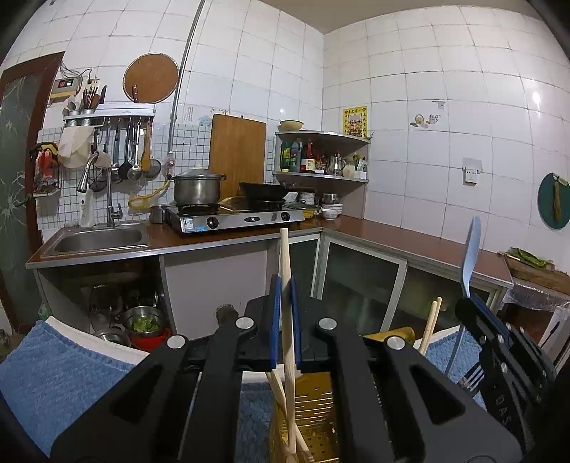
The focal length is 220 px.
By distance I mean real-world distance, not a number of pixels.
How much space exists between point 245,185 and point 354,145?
98.4cm

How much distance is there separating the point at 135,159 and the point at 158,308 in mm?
819

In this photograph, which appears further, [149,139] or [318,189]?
[318,189]

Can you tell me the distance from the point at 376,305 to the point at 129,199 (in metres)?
1.505

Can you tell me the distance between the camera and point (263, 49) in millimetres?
1372

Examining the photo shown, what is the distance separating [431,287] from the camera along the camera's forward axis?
2.812 feet

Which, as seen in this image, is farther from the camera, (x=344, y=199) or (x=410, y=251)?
(x=344, y=199)

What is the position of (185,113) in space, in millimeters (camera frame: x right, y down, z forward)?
(-633, -719, 1163)

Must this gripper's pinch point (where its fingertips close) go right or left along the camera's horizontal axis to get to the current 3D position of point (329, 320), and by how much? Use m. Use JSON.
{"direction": "right", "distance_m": 0.018}

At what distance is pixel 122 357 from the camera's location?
23.5 cm

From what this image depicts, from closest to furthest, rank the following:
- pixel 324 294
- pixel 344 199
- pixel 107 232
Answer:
pixel 107 232, pixel 324 294, pixel 344 199

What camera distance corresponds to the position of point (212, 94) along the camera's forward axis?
1243 millimetres

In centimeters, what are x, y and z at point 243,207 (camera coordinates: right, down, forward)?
(-23.4, -11.1, 123.5)

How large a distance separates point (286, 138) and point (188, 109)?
2.601 feet

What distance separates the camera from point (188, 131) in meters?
1.214

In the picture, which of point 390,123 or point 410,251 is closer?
point 410,251

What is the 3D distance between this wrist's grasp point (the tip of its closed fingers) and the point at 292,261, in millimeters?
1104

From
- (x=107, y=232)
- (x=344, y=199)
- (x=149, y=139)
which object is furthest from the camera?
(x=344, y=199)

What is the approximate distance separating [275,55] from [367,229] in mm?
1595

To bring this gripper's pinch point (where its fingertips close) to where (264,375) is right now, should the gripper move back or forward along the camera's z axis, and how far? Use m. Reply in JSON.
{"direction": "forward", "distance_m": 0.144}

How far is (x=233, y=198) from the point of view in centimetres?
145.7

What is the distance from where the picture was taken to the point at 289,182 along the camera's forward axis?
1791 mm

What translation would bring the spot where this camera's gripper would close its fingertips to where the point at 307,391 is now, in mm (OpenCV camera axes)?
(19, 105, 19)

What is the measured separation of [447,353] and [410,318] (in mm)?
761

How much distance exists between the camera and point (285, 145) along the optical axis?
1671 mm

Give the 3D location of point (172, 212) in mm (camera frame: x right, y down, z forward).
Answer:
(-552, -72, 981)

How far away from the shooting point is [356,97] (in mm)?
1605
